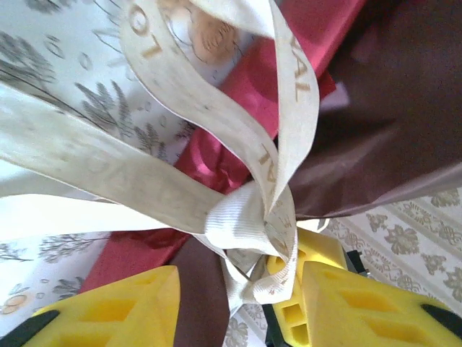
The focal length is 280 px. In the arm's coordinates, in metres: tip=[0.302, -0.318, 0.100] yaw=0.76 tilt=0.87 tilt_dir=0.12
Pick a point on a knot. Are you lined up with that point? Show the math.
Knot: at (242, 217)
Spot straight below the gripper: (154, 190)
Offset right in the picture: about 0.016 m
Offset up in the picture: about 0.001 m
Picture right, in the arm's axes = (cos(yaw), sin(yaw)) = (cos(0.76), sin(0.76)) = (0.725, 0.689)
Picture up, in the arm's axes = (-sin(yaw), cos(yaw)) = (-0.689, 0.725)
Move = offset right * picture right + offset up * picture up = 0.016 * (0.725, 0.689) + 0.001 * (-0.689, 0.725) = (0.011, 0.012) m
New position = tip + move = (0.302, -0.318) + (0.011, 0.012) = (0.313, -0.306) m
Length of the move = sqrt(0.011^2 + 0.012^2) = 0.016 m
Lined up (within 0.02 m)? 0.016 < 0.02, so yes
